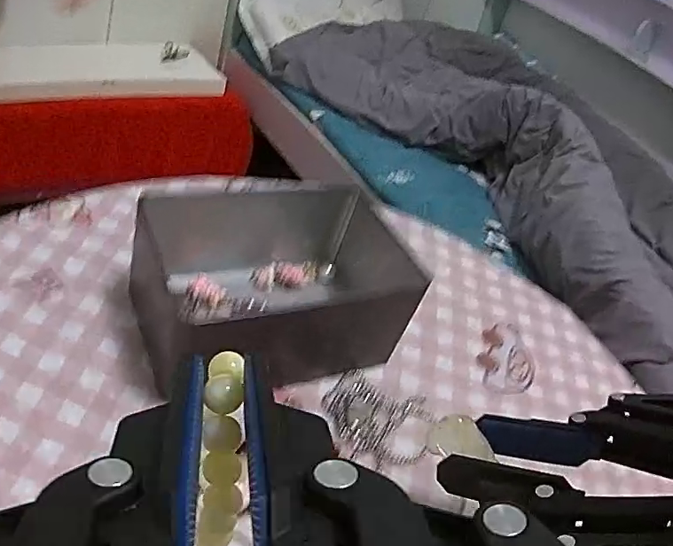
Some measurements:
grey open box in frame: true
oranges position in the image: not found
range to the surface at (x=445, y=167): 1.28 metres
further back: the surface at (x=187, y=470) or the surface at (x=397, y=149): the surface at (x=397, y=149)
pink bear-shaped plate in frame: false
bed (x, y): (x=484, y=147)
